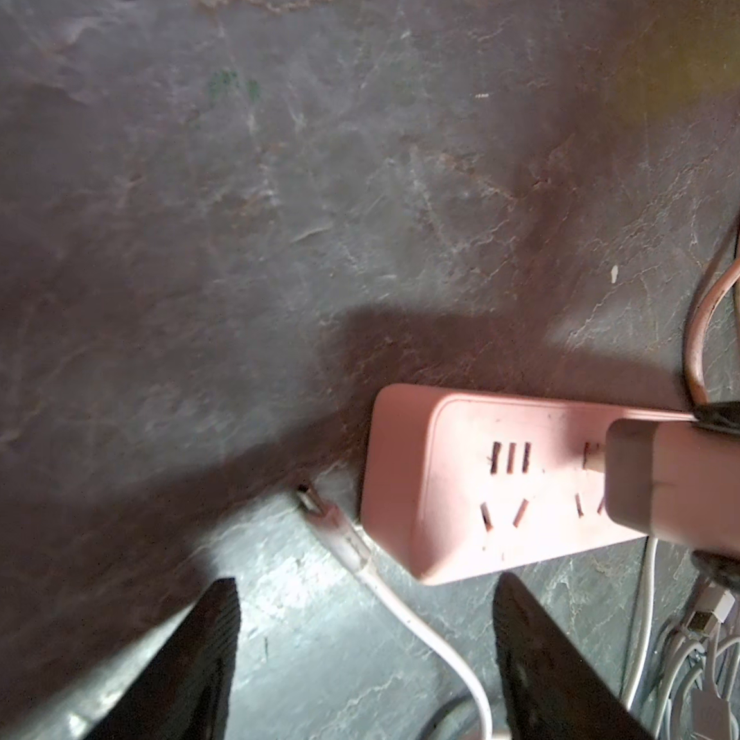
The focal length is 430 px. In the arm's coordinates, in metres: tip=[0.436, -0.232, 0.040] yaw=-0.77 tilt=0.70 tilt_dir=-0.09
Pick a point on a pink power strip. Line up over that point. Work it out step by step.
Pink power strip: at (483, 497)
Spot straight below the gripper: (314, 547)
Error right in the image ≈ 0.033 m
Error up in the image ≈ 0.014 m
Image right, in the arm's axes = (cos(yaw), sin(yaw)) = (cos(-0.77), sin(-0.77)) = (0.718, -0.696)
Image up, in the arm's axes = (-sin(yaw), cos(yaw)) = (0.696, 0.718)
Move = error right * image right + error up * image up = 0.033 * (0.718, -0.696) + 0.014 * (0.696, 0.718) = (0.033, -0.013) m
Target = tip + move = (0.436, -0.232) + (0.033, -0.013) = (0.469, -0.245) m
Length of the move = sqrt(0.033^2 + (-0.013)^2) = 0.035 m
Lined up before the move (within 0.02 m)? 0.035 >= 0.02, so no
